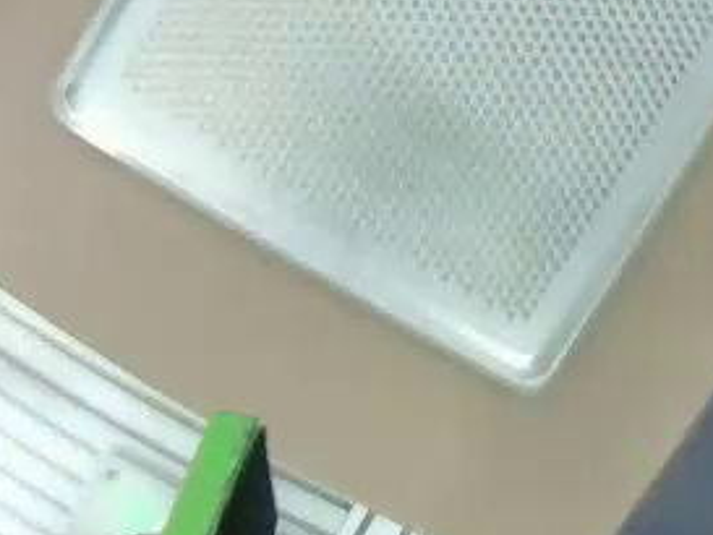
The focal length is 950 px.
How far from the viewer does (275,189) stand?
50.4cm

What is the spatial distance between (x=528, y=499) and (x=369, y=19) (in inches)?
11.34

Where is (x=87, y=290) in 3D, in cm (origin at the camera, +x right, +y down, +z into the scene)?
(-15.2, 1.5, 52.2)

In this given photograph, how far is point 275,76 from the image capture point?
0.491 metres

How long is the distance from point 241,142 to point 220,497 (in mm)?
396

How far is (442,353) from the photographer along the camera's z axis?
0.522 metres

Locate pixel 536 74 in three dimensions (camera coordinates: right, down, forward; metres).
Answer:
(0.094, -0.102, 0.484)

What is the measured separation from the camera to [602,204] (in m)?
0.497

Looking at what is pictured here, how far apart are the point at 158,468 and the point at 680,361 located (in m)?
0.387

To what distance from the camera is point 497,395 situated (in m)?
0.527

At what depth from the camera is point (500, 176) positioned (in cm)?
49.7

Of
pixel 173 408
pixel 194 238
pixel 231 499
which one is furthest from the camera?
pixel 173 408

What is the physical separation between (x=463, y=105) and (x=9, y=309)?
38.1 cm

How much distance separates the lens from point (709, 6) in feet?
1.546

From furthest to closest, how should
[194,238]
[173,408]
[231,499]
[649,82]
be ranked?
[173,408]
[194,238]
[649,82]
[231,499]

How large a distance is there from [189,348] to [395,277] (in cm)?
12.3

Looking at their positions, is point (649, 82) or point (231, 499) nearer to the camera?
point (231, 499)

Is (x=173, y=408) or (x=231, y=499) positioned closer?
(x=231, y=499)

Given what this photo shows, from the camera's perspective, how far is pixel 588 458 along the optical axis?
1.750 feet

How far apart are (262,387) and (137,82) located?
18.0 centimetres

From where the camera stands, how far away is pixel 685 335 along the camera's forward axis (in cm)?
51.5

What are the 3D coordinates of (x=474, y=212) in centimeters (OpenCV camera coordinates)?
(6.2, -2.9, 50.2)

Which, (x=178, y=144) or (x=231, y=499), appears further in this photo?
(x=178, y=144)
